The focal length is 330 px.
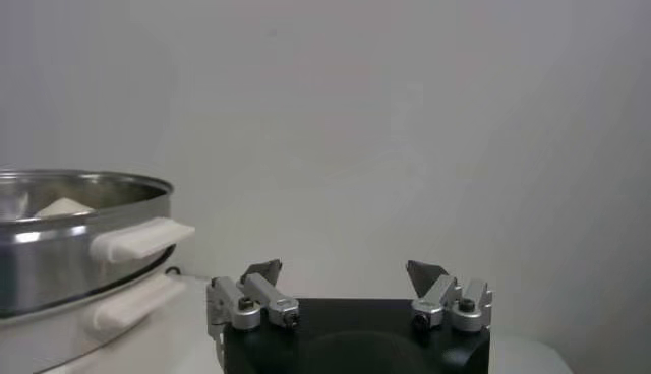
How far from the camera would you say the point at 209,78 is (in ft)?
1.955

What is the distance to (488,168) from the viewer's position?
505mm

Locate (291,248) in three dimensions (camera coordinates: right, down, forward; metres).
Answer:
(-0.069, 0.109, 0.604)

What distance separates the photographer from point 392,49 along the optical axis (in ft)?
1.681

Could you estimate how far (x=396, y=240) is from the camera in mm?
557

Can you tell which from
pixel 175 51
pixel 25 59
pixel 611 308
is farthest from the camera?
pixel 25 59

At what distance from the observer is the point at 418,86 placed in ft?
1.676

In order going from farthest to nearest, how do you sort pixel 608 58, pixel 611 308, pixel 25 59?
pixel 25 59 → pixel 611 308 → pixel 608 58

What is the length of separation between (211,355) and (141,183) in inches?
10.01

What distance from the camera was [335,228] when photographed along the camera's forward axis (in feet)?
1.898

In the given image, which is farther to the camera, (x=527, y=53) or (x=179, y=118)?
(x=179, y=118)

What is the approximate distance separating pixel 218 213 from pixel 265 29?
339 mm

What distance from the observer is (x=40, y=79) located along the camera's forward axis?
68.2cm

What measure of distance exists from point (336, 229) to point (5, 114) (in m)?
0.759

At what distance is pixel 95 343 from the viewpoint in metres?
0.294

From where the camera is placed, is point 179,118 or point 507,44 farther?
point 179,118

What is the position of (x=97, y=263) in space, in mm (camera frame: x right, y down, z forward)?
(-199, 64, 283)

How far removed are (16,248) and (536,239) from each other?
607 millimetres

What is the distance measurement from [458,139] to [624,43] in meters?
0.239

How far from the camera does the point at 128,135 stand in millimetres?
653

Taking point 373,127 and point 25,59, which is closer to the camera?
point 373,127

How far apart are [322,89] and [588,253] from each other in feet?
1.568

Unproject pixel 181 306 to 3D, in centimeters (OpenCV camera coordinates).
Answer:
(-24.8, 19.8, 55.6)
